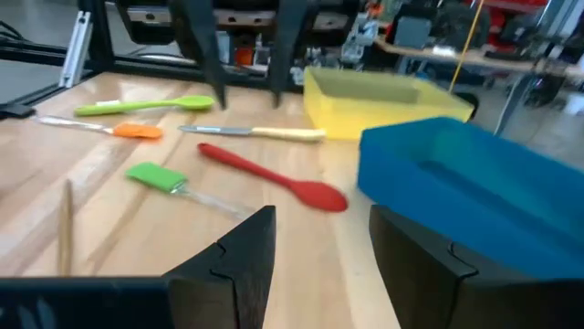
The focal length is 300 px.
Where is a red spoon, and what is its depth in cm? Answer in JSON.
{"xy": [275, 178], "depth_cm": 34.6}
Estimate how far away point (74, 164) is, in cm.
32.6
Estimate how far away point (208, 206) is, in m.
0.30
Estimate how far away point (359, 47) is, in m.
2.04
